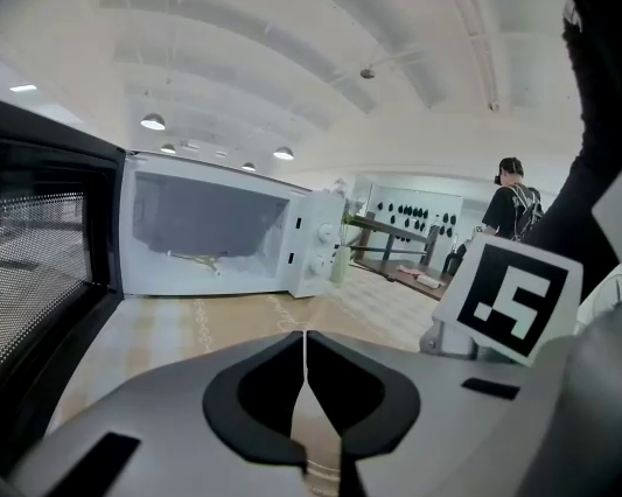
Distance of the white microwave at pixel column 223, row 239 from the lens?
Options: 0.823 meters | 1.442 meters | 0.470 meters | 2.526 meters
0.470 meters
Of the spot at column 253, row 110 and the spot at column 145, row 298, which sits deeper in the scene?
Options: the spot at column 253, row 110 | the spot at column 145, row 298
the spot at column 253, row 110
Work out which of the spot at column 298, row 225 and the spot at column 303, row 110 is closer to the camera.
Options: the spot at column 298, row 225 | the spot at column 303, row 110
the spot at column 298, row 225
